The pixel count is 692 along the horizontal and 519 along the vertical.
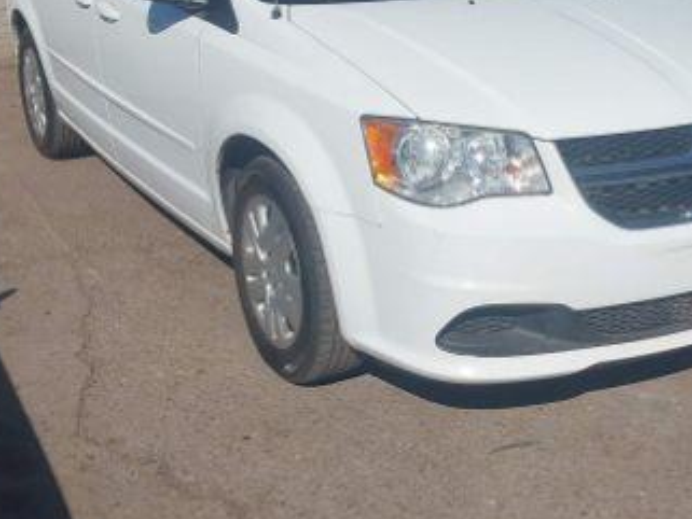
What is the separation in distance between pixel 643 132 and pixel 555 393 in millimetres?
1006

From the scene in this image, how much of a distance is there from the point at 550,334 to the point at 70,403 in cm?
165

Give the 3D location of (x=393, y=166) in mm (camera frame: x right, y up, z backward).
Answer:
(134, 261, -3275)

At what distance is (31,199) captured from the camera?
609 centimetres

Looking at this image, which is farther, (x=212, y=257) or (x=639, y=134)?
(x=212, y=257)

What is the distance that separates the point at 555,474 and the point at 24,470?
5.14 feet

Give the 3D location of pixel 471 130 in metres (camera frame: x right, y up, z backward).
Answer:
(0.35, 0.36, -3.24)

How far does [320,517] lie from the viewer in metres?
3.29

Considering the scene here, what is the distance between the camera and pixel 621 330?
339 cm

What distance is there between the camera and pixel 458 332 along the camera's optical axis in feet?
10.9

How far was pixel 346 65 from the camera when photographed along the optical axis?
3469 millimetres

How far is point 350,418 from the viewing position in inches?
149

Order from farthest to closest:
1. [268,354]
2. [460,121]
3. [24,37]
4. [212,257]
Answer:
[24,37], [212,257], [268,354], [460,121]

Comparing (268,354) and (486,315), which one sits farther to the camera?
(268,354)

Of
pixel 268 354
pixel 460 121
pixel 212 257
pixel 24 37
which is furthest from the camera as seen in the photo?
pixel 24 37

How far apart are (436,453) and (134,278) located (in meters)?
1.91

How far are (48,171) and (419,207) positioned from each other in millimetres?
3819

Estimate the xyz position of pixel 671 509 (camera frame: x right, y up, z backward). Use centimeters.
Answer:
(91, -70, -323)

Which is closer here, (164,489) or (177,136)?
(164,489)

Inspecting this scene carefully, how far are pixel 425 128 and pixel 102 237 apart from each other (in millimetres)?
2622

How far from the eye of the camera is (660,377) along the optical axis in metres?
3.95

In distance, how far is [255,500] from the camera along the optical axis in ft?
11.1

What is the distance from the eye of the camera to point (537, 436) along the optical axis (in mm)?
3631
